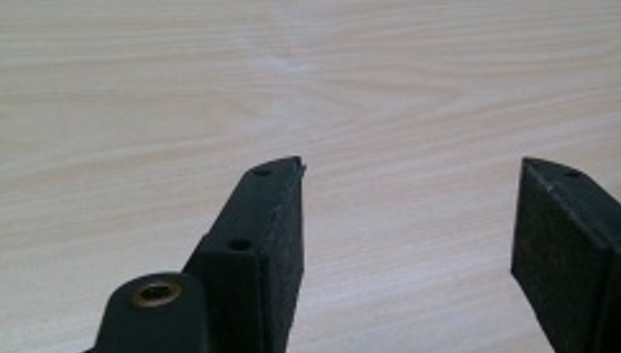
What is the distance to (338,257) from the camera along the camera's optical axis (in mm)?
213

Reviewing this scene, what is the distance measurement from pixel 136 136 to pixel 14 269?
73 mm

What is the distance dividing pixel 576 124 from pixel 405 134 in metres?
0.097

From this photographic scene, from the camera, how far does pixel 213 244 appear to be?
8.2 centimetres

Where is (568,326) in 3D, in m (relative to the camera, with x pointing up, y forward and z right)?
(-0.024, 0.085, 0.042)

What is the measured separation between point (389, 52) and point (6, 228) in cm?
19.9

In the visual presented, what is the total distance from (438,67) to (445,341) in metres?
0.163

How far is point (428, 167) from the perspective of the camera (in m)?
0.250

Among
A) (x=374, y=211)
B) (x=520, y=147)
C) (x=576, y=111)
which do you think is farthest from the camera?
(x=576, y=111)

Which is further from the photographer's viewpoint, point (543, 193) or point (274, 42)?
point (274, 42)

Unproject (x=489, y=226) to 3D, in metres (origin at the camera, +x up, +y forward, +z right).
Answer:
(-0.021, 0.230, 0.077)

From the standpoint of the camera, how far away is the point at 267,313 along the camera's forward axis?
0.082 m

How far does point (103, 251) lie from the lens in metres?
0.207

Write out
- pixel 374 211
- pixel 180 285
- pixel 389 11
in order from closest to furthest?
1. pixel 180 285
2. pixel 374 211
3. pixel 389 11

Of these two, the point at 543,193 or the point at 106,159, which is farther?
the point at 106,159

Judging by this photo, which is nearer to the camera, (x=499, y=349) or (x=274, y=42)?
(x=499, y=349)

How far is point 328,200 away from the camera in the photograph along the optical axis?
23.2cm

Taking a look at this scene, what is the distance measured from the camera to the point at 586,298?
3.10 inches

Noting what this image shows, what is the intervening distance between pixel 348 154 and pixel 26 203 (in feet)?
0.419

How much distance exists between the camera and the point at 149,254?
0.208 m

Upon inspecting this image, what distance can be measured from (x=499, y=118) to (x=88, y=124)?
19.3 centimetres

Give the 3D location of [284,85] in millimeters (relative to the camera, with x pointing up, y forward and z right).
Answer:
(44, 278, -11)

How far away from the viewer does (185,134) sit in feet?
0.820
